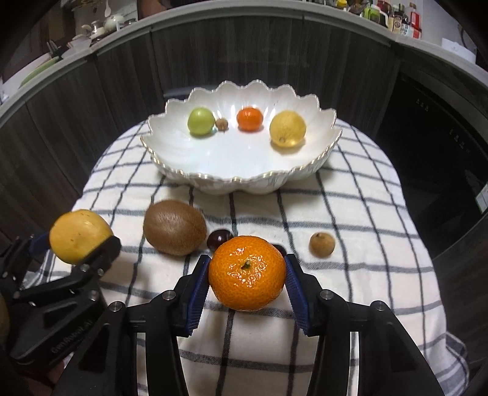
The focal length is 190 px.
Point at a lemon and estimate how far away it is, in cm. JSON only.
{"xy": [287, 129], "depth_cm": 24.3}
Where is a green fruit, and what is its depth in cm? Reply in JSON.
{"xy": [201, 121], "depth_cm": 27.8}
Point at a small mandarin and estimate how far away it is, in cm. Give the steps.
Position in the image: (250, 119)
Opposite edges: (236, 119), (263, 119)
Apparent size = 263 − 236 = 27 px
Physical size ≈ 4.5 cm
Distance from the camera = focal length × physical size ÷ apparent size = 190 × 4.5 ÷ 27 = 31.7 cm
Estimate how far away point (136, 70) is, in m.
0.568
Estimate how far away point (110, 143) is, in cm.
82.8
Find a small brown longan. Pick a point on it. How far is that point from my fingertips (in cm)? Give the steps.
Where the fingertips would meet: at (248, 261), depth ≈ 12.9 cm
Small brown longan: at (322, 244), depth ≈ 17.2 cm
Forward = object depth − fingertip depth = 17.2 − 12.9 = 4.3 cm
Right of the fingertips ≈ 7.3 cm
Down from the fingertips ≈ -0.2 cm
Distance = √(forward² + right² + down²) = √(4.3² + 7.3² + (-0.2)²) = 8.5 cm
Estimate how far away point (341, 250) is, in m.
0.187
